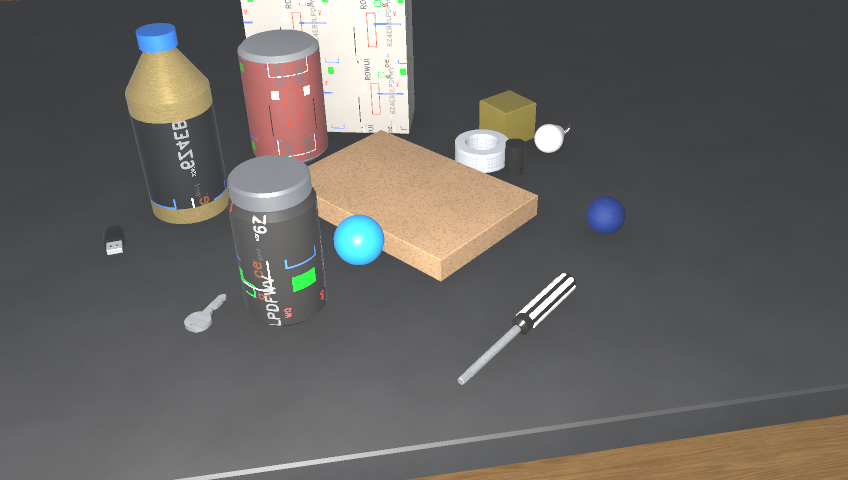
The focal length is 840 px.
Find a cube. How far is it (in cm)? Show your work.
Position in the image: (508, 115)
Edge pixels: (479, 112), (535, 117)
Size in the image = √((535 - 479)² + (117 - 112)²) = 56 px
True size ≈ 5.5 cm
Distance = focal length × true size / size in the image = 840 × 5.5 / 56 = 82.5 cm
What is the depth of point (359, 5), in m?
0.78
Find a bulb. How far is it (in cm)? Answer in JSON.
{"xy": [551, 136], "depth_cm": 79.2}
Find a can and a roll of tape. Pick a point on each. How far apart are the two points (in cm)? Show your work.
Can: pixel (284, 94), depth ≈ 75.5 cm
Roll of tape: pixel (481, 150), depth ≈ 77.8 cm
Offset in the image plane ≈ 18.5 cm
Depth offset = 77.8 - 75.5 = 2.3 cm
Distance = √(offset in the image plane² + depth offset²) = √(18.5² + 2.3²) = 18.6 cm
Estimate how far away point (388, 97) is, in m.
0.83
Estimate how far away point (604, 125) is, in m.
0.86
